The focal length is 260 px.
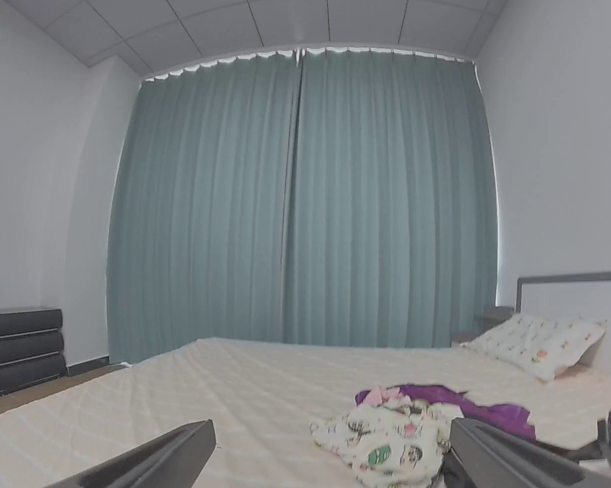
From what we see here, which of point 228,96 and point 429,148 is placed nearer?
point 429,148

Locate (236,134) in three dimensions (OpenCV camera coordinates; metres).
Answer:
(-0.582, -0.930, 2.140)

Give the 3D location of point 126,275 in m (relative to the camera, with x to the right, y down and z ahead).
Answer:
(-1.583, 0.218, 2.060)

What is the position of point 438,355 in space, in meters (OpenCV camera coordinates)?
(0.693, 0.563, 1.161)

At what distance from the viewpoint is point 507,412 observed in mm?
429

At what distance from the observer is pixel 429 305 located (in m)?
1.715

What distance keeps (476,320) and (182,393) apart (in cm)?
195.7

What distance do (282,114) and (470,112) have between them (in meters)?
1.582

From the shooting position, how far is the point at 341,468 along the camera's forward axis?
35.6 cm

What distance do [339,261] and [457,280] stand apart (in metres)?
0.899

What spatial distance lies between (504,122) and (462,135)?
0.361 metres

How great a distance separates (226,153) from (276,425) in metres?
2.072

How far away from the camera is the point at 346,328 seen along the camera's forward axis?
1753 mm

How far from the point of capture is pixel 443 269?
5.745ft

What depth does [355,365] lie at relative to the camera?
1.033 metres

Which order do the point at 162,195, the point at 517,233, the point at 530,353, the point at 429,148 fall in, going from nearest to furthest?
the point at 530,353 < the point at 517,233 < the point at 429,148 < the point at 162,195

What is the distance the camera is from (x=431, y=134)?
1.936m

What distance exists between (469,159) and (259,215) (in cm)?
172.1

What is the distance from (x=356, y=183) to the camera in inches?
76.04

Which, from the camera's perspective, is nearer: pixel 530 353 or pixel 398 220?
pixel 530 353

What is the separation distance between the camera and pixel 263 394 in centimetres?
70.7

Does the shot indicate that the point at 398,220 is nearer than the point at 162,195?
Yes

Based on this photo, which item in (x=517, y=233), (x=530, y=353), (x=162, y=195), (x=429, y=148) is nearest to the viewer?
(x=530, y=353)
